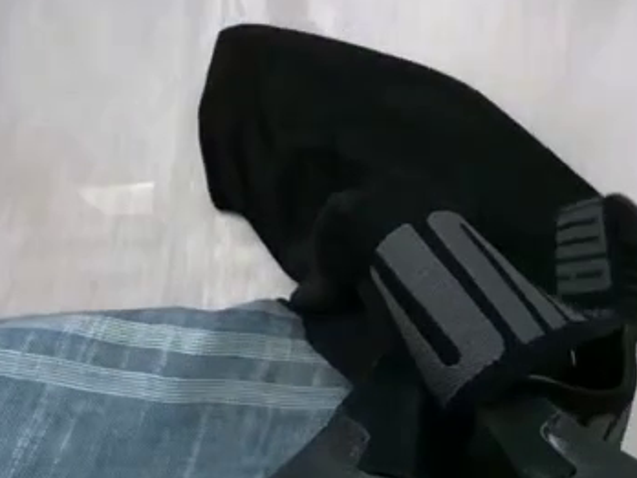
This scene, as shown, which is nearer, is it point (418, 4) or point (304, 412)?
point (304, 412)

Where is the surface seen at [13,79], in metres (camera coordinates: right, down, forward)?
(-0.198, -0.104, 0.413)

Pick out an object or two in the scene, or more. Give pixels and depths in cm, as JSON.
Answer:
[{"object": "blue-white striped shirt", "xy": [59, 414], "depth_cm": 18.8}]

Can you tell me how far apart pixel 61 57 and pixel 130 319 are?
0.281 meters

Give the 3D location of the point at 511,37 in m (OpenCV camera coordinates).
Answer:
(0.126, -0.131, 0.381)

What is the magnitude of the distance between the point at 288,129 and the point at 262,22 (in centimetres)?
9.0

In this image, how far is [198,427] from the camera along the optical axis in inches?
7.57

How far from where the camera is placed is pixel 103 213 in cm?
37.6

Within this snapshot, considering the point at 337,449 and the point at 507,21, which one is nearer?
the point at 337,449

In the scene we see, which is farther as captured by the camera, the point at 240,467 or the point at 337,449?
the point at 240,467

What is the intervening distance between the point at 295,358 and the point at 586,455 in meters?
0.149

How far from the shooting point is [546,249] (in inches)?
12.43

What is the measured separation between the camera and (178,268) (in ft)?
1.180

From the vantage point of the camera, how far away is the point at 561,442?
6.3 centimetres

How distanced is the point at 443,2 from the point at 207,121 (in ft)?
0.573

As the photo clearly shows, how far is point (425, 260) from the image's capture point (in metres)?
0.102

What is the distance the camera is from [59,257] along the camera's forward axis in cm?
37.0

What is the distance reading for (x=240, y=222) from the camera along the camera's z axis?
364 mm
